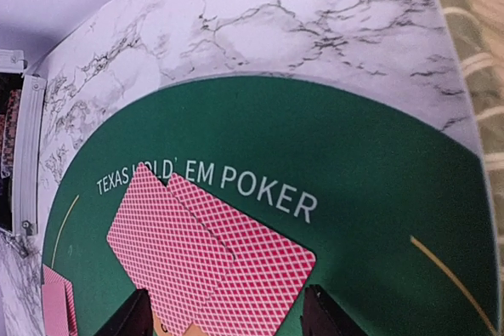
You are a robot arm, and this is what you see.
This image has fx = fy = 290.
1. Cutting the print down the middle and keeping only the left piece, would you still have most of the card at pixel x=170, y=256?
yes
2. From which side should air be blown at the card at pixel x=170, y=256 to move it toward the photo's middle, right or left?
left
